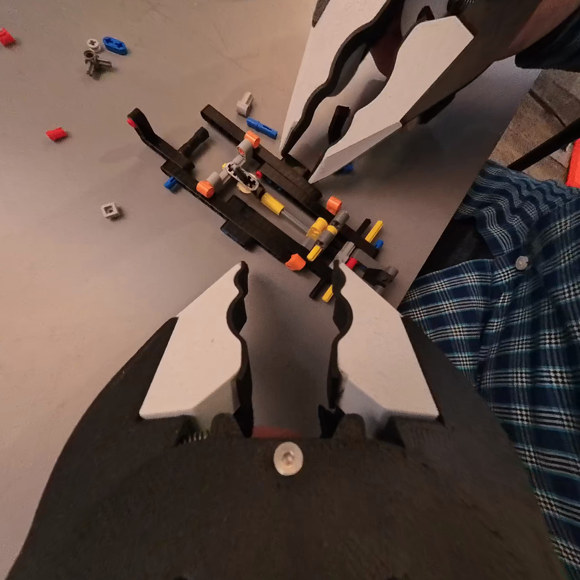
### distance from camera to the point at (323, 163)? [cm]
15.9 cm

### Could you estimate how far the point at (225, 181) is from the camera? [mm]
166 mm

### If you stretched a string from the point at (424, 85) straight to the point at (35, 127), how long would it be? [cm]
24.0 cm

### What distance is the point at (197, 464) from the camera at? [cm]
4.8 cm

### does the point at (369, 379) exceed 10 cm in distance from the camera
No

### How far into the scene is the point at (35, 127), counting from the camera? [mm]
160 mm

